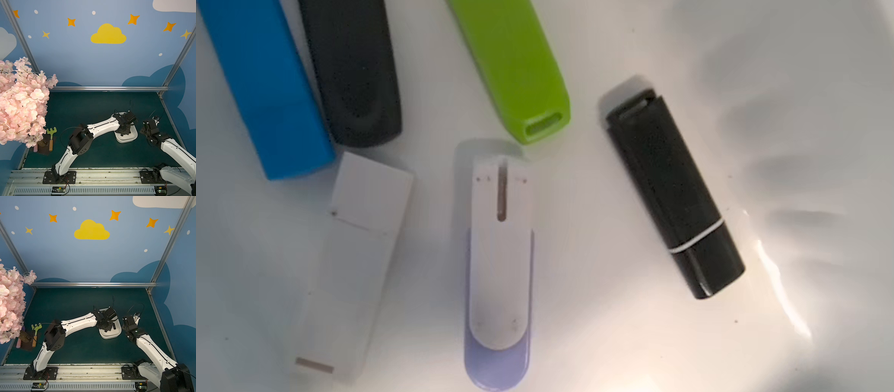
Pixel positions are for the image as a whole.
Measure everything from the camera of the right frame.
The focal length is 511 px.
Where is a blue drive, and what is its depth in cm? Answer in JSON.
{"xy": [256, 58], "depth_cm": 12.3}
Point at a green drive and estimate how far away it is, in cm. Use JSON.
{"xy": [490, 15], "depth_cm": 12.9}
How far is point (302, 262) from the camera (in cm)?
13.7
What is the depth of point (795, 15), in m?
0.10
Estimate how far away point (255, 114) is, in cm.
12.4
